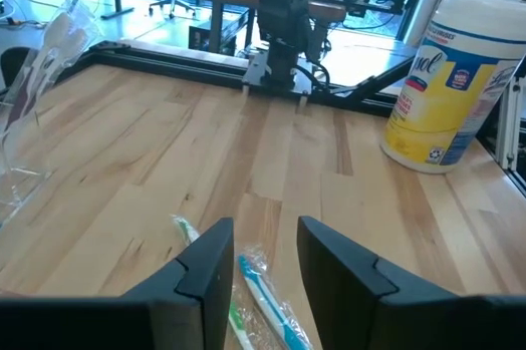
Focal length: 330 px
Along the approach axis only, how far from the fingertips to the toothbrush seen at (x=278, y=320)? (in centimeters) Round it. Answer: 10cm
how far left right up down to get on the toothbrush seen at (x=278, y=320)
(in centimeters) Round it. Answer: right 2cm / down 14cm
